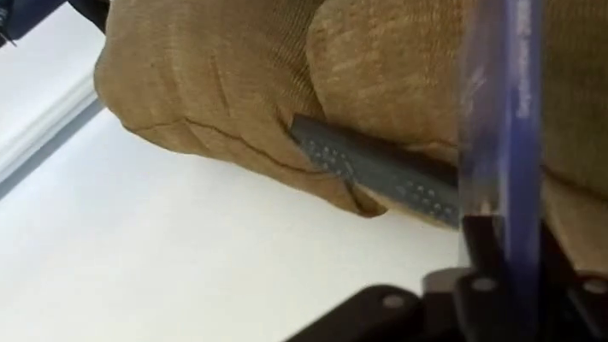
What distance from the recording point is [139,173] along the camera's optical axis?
1.41 m

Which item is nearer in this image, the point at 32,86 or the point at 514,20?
the point at 514,20

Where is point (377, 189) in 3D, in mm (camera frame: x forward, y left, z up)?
(447, -53, -13)

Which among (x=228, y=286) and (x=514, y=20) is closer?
(x=514, y=20)

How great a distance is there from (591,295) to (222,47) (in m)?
0.54

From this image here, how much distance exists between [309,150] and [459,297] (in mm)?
381

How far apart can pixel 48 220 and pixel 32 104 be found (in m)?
1.16

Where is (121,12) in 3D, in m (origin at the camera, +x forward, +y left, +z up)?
(0.959, 0.260, 0.228)

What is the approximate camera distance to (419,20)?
1.167ft

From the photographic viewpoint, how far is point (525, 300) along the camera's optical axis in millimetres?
133

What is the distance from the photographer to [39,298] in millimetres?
1265

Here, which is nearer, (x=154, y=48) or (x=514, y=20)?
(x=514, y=20)

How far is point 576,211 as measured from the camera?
0.30 m

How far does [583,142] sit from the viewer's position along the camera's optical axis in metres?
0.27

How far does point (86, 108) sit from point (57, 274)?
3.205ft

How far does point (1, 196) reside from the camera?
7.464ft

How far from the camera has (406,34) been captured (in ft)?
1.21

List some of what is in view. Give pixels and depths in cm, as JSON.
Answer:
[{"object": "thin blue-purple book", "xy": [522, 80], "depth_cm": 12.7}, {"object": "dark remote", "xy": [379, 172], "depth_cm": 42.9}]
